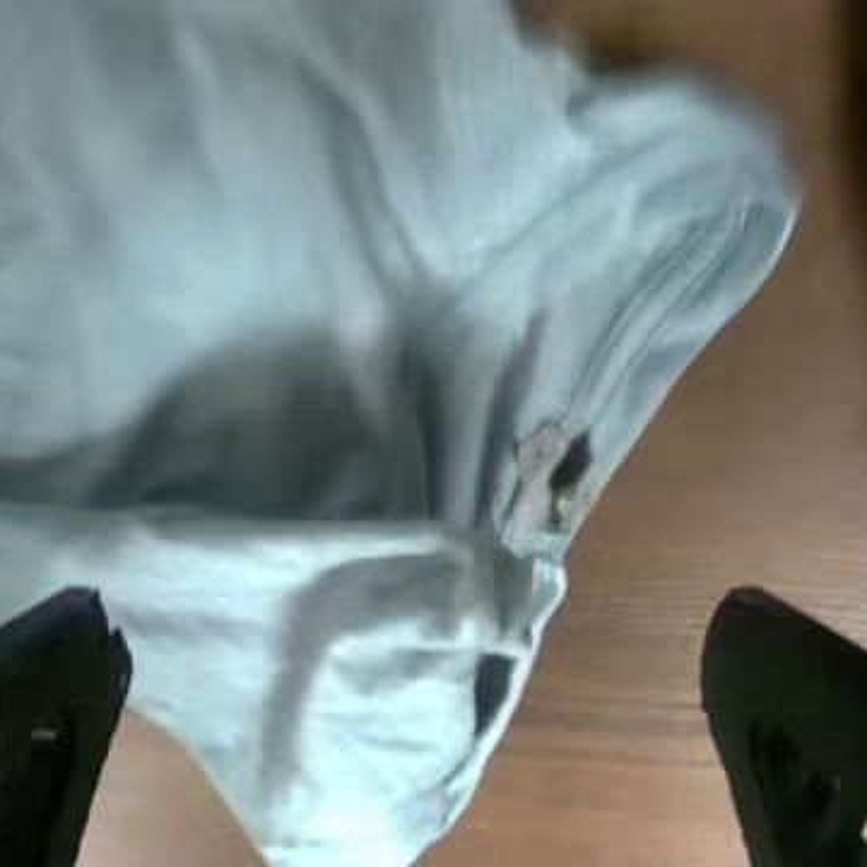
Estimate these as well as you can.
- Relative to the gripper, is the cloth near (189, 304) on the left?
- Yes.
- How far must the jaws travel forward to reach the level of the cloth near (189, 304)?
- 6.6 in.
